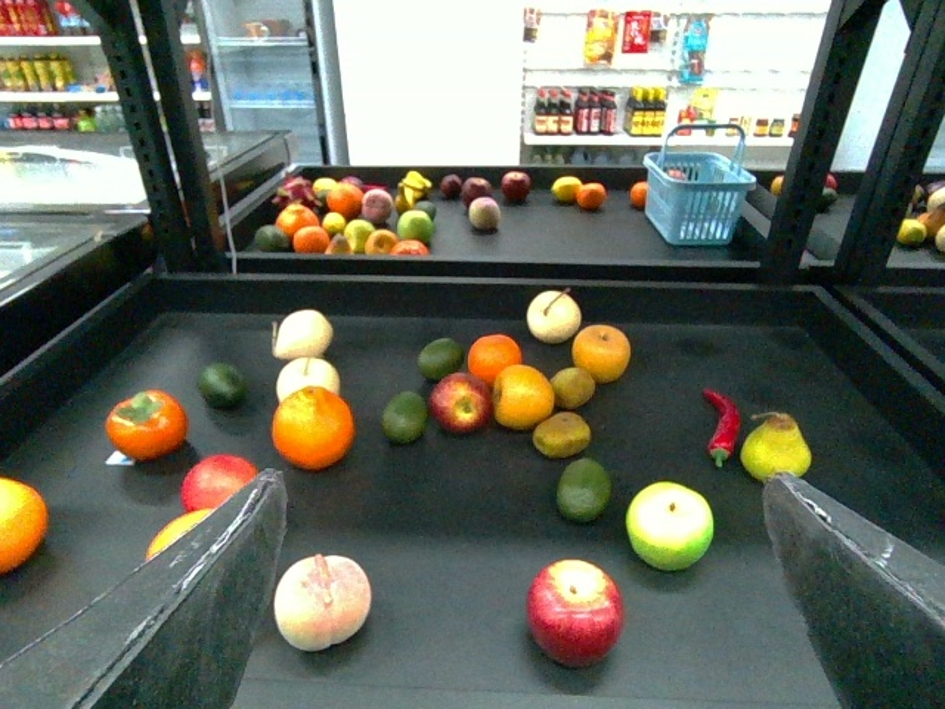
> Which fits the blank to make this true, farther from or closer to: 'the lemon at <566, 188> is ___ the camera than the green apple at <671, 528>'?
Farther from.
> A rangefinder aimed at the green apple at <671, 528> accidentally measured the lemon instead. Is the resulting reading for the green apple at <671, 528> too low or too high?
Too high.
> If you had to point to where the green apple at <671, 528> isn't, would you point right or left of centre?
Left.
